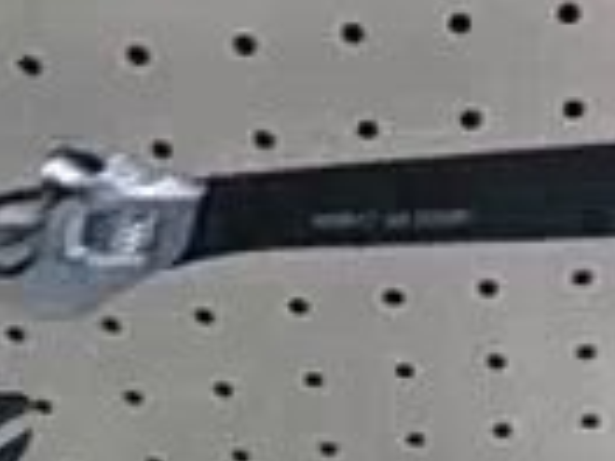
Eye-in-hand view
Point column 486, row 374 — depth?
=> 357 mm
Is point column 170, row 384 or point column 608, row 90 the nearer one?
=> point column 608, row 90
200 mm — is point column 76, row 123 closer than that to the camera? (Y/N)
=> N
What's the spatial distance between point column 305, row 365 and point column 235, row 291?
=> 39 mm
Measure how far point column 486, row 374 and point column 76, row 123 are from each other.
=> 160 mm
